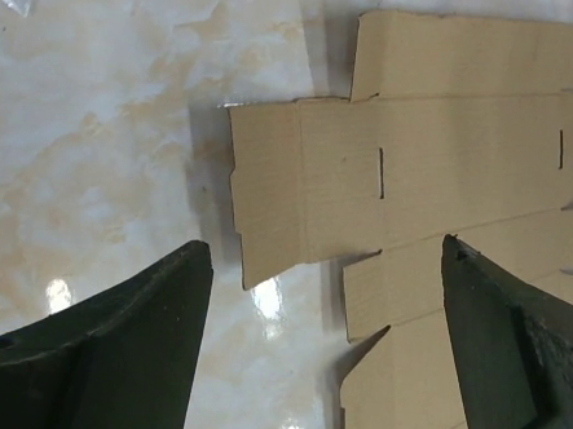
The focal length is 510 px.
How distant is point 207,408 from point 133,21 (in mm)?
191

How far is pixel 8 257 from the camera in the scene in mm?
214

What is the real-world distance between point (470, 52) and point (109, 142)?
22.2 centimetres

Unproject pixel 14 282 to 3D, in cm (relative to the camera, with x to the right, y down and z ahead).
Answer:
(-11.2, 2.8, 21.7)

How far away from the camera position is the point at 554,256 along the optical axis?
1.253 feet

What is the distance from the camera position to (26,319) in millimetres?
221

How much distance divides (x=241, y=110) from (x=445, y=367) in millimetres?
228

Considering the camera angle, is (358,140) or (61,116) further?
(358,140)

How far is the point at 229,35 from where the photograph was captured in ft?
0.796

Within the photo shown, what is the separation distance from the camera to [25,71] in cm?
20.7

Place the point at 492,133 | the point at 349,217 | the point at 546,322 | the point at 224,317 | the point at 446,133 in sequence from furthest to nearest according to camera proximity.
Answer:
the point at 492,133 > the point at 446,133 > the point at 349,217 > the point at 224,317 > the point at 546,322

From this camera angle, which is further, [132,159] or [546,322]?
[132,159]

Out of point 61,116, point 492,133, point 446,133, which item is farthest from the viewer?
point 492,133

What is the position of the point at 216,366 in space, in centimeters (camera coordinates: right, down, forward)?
(-3.5, 7.7, 26.5)

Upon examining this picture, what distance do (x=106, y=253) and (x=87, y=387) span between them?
163mm

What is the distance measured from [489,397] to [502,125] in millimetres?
276

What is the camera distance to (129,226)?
0.235 metres

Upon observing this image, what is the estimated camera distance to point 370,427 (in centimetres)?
30.8

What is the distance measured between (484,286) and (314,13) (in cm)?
20.0

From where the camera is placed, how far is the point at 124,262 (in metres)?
0.236

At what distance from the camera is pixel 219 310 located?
0.261 meters

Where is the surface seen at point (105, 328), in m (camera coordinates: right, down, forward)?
(-0.030, 0.019, 0.086)

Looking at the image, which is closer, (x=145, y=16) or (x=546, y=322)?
(x=546, y=322)
